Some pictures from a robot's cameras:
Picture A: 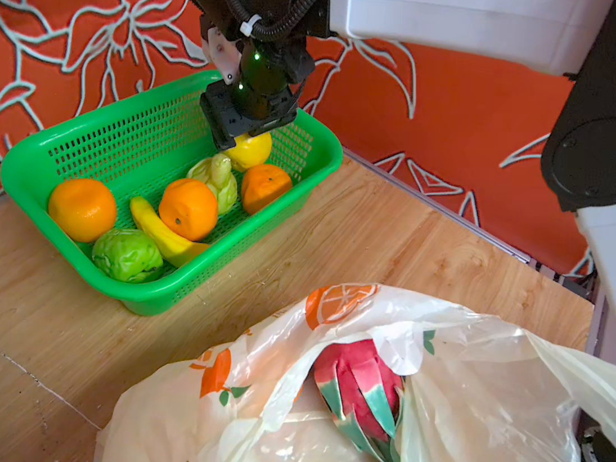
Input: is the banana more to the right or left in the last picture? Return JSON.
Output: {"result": "left"}
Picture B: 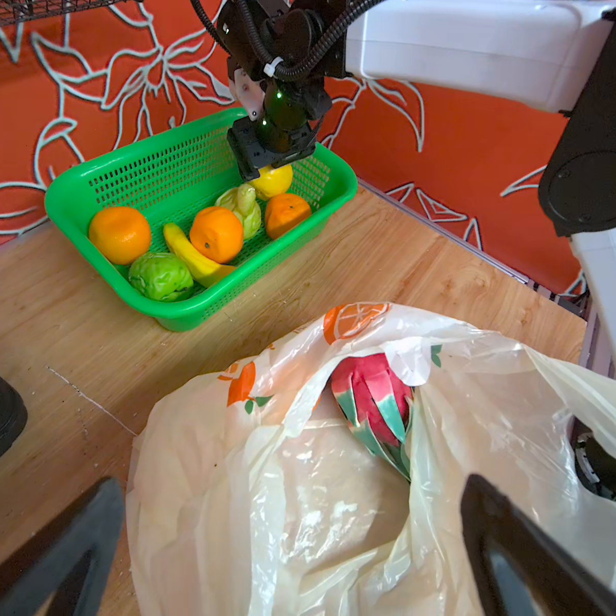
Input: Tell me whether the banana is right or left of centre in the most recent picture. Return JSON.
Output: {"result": "left"}
